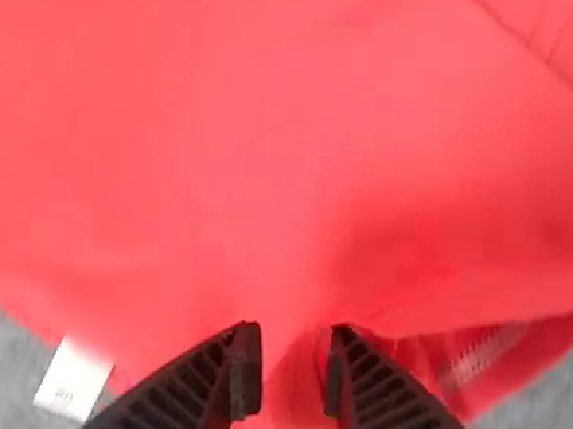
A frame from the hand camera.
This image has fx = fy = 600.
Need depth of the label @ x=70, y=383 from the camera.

181 millimetres.

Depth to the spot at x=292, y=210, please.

175 millimetres.

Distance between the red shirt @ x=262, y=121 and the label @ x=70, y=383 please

96 millimetres.

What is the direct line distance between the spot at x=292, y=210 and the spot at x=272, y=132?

23 millimetres.

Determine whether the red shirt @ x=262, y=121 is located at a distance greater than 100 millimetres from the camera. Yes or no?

Yes.

